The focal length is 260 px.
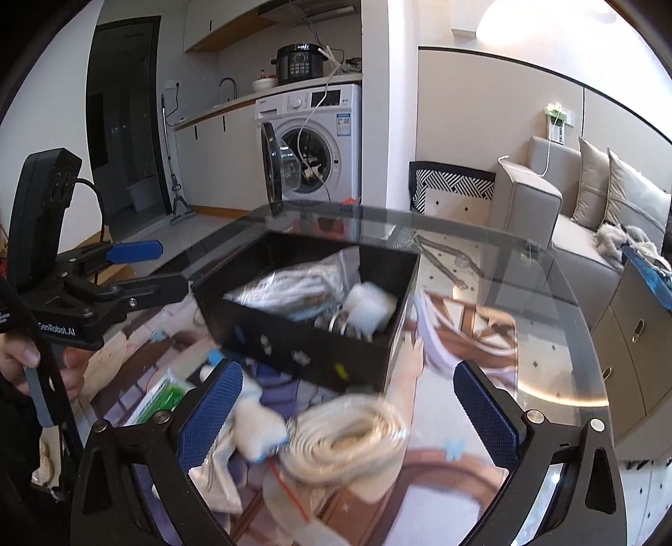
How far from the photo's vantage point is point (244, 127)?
128.9 cm

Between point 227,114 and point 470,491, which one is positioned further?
point 227,114

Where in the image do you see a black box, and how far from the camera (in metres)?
(294, 349), 0.180 metres

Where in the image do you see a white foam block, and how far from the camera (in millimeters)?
(370, 309), 182 millimeters

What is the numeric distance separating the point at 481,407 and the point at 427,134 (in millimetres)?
1640

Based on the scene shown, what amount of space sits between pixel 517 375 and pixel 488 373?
33 millimetres

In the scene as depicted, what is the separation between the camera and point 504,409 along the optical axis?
0.220ft

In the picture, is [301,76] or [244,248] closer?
[244,248]

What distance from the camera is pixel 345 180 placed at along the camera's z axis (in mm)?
1134

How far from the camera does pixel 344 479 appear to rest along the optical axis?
0.138 metres

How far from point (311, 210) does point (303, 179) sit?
772 millimetres

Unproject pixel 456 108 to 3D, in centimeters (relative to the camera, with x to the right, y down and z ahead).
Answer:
(63.0, -105.9, 112.7)

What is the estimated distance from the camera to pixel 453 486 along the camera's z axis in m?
0.128

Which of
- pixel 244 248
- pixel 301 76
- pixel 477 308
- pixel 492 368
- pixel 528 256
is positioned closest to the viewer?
pixel 492 368

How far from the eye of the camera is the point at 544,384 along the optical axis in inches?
7.26

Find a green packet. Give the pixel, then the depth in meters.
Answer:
[162,399], 0.163 meters

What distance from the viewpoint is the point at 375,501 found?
0.411 ft

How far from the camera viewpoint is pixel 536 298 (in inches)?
11.64

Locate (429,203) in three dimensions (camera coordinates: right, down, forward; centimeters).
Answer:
(52.0, -56.2, 153.8)

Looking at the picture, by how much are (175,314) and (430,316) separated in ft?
1.022
